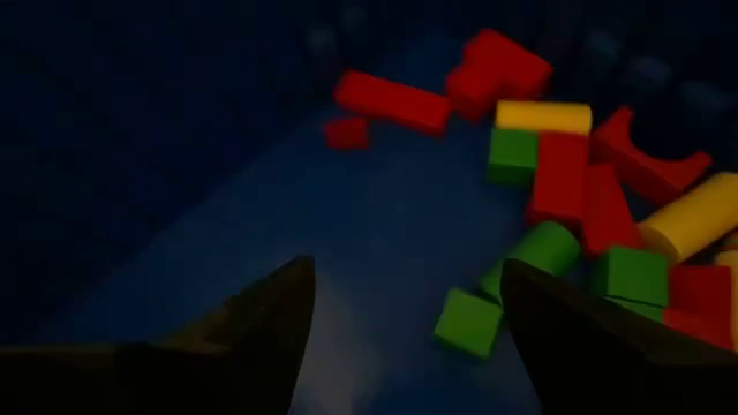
<question>Looking at the image, how far left or right of the fingertips is the yellow block at (532, 115)?</question>
<answer>Right 9.9 cm.</answer>
<question>Is the matt green block at (631, 270) located on the left relative to the gripper in this image?</question>
<answer>No.</answer>
<question>How far ahead of your fingertips is the matt green block at (631, 270), counting only the way the gripper faces?</question>
<answer>8.4 cm.</answer>
<question>tcp to the yellow block at (532, 115) along the approach axis, how far</question>
<answer>16.8 cm.</answer>
